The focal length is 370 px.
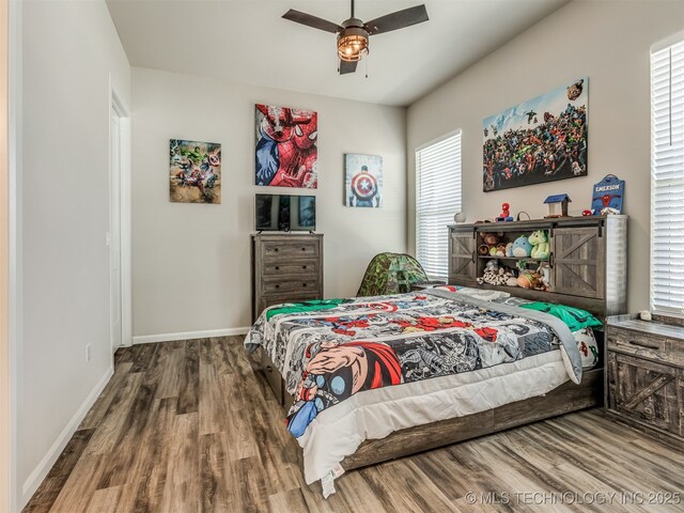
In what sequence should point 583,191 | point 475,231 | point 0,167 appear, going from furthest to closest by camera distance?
point 475,231 → point 583,191 → point 0,167

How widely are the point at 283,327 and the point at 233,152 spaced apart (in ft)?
9.70

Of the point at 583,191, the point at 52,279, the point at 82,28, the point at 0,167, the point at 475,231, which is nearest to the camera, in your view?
the point at 0,167

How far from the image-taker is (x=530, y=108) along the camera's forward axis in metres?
3.55

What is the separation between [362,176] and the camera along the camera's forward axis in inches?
212

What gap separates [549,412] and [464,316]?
2.63ft

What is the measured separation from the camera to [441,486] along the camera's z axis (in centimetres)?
178

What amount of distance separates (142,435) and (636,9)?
4.46 meters

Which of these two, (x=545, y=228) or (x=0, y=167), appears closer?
(x=0, y=167)

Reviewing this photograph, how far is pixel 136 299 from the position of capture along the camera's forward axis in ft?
14.2

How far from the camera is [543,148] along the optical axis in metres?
3.43

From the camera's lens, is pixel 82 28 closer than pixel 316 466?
No

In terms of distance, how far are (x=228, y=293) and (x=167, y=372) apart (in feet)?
4.79

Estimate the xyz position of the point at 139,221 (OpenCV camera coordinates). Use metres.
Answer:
(-2.38, -0.41, 4.32)

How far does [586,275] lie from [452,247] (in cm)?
162

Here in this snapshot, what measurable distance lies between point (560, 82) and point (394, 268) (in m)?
2.63

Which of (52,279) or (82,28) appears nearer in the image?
(52,279)

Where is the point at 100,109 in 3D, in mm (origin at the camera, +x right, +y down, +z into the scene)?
(-2001, -1220, 3061)

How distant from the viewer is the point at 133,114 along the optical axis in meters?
4.29

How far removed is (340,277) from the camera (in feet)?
17.4

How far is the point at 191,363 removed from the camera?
3619mm

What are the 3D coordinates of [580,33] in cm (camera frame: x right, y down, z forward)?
(200, -187, 309)

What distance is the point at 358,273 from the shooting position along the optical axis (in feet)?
17.8
